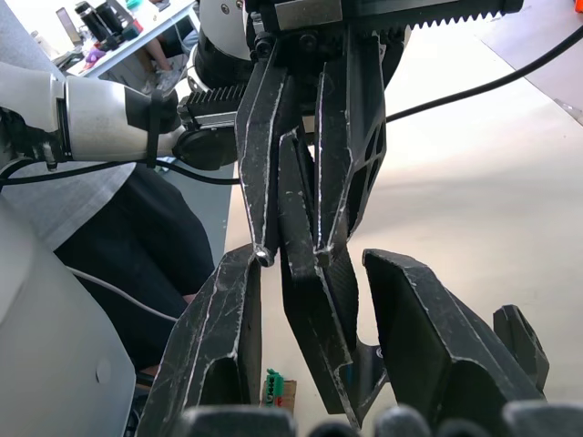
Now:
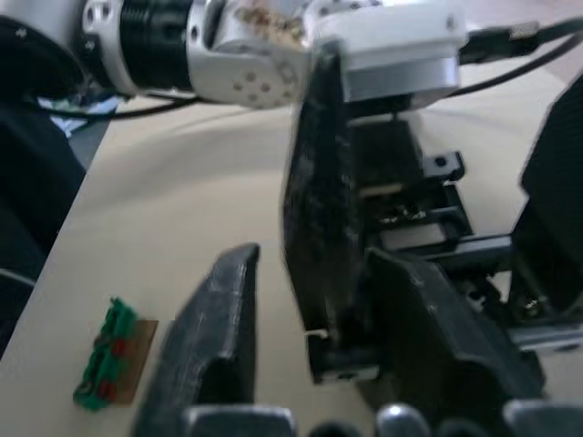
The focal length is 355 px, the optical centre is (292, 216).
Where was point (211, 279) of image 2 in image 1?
on the gripper
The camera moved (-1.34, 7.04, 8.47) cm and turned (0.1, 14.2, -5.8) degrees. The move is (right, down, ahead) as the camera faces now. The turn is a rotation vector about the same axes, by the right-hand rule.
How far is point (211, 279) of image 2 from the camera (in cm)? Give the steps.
Same point in image 1: it moves with the camera, so can't triangulate
Estimated depth ≈ 7.3 cm
